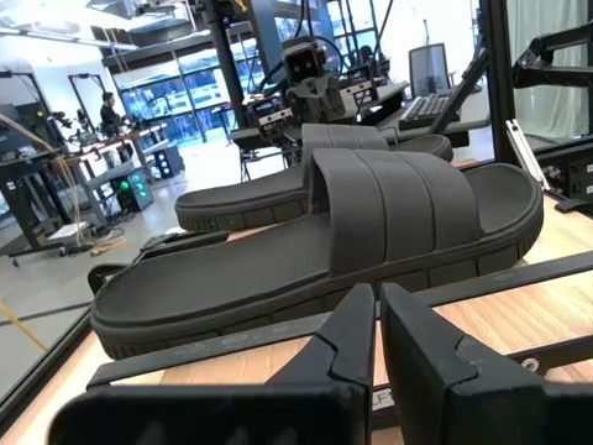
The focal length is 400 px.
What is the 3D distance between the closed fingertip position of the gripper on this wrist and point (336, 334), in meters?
0.04

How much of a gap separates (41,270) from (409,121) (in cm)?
411.3

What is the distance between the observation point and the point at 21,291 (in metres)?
3.62

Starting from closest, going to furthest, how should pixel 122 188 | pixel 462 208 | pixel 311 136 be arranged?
1. pixel 462 208
2. pixel 311 136
3. pixel 122 188

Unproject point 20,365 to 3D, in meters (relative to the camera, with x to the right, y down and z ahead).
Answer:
(-1.583, 0.825, 2.452)

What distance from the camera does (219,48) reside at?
4.164 ft

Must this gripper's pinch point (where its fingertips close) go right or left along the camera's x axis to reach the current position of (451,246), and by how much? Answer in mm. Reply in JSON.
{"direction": "right", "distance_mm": 58}

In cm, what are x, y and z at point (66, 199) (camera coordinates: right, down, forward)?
(-264.2, -26.2, 488.7)

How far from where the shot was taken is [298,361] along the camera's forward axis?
64mm

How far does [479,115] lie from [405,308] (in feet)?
2.97

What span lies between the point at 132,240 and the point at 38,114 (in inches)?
73.42

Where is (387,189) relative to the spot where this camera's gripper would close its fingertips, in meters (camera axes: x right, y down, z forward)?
(0.025, -0.037, 0.094)

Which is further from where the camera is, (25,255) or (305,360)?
(25,255)

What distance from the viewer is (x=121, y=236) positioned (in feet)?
14.51

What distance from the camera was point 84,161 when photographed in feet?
16.02

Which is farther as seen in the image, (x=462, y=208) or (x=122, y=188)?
(x=122, y=188)

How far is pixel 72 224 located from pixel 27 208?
0.43m

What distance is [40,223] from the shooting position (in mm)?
4615

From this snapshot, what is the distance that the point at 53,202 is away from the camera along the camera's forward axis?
4691mm

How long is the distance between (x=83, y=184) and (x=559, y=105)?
505.8 cm

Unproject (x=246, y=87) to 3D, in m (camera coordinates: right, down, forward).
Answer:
(-0.157, -0.436, 1.315)

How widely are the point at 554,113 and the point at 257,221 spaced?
13.404 ft

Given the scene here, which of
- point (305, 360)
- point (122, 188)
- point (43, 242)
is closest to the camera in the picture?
point (305, 360)

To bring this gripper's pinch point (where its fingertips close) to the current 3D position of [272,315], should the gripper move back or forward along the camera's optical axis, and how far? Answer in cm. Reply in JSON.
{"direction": "forward", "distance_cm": 9.8}

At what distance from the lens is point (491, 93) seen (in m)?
0.71

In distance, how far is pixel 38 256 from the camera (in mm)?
4525

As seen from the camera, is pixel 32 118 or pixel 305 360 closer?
pixel 305 360
